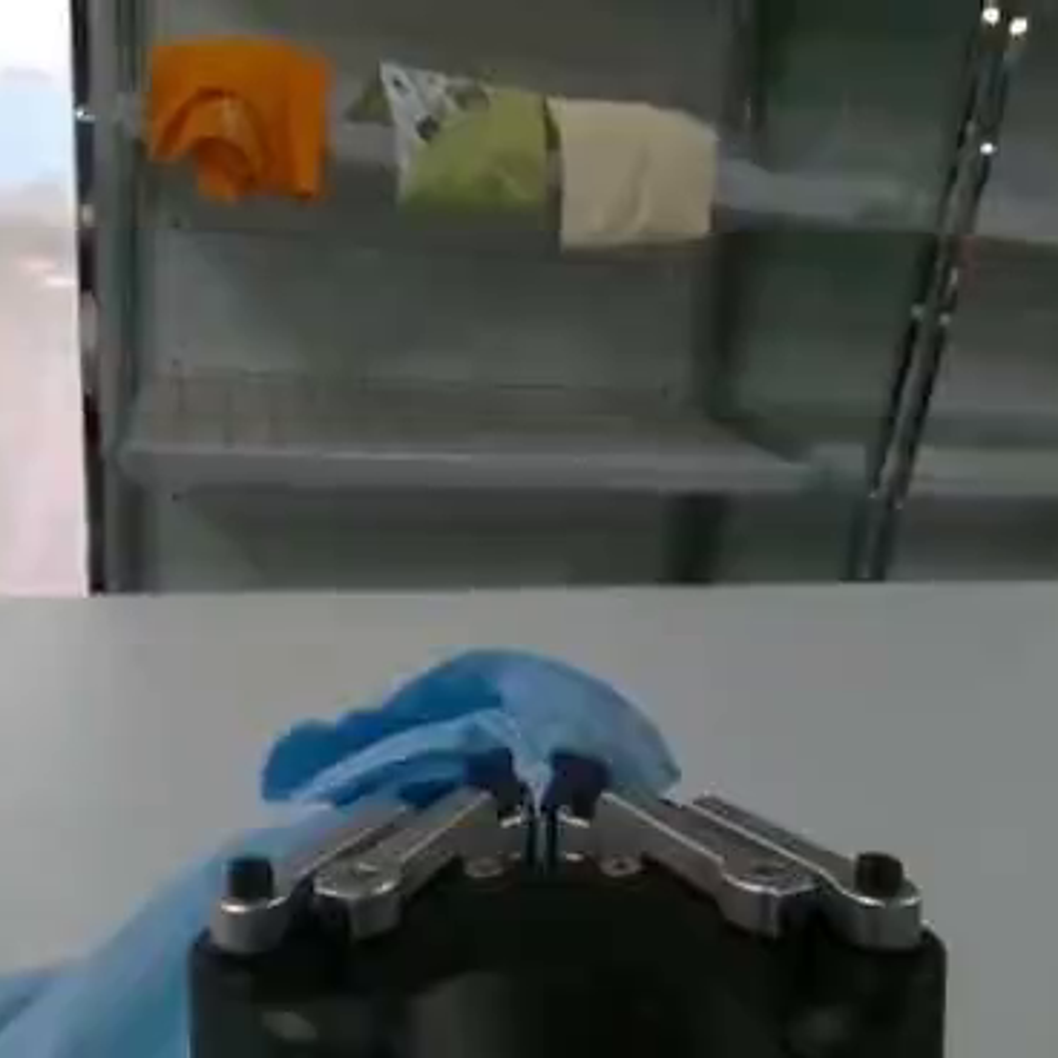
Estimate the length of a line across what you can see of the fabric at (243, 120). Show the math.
Actual span ≈ 18.1 cm
Edge pixels: (145, 120), (326, 120)
Span in pixels = 326 − 145 = 181 px
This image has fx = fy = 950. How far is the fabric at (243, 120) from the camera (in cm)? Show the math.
Depth = focal length × actual span / span in pixels = 950 × 18.1 / 181 = 95.0 cm
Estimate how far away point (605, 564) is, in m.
1.64
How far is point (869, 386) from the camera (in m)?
1.67
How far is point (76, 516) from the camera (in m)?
1.61
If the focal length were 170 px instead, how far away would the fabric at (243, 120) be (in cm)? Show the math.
Depth = focal length × actual span / span in pixels = 170 × 18.1 / 181 = 17.0 cm
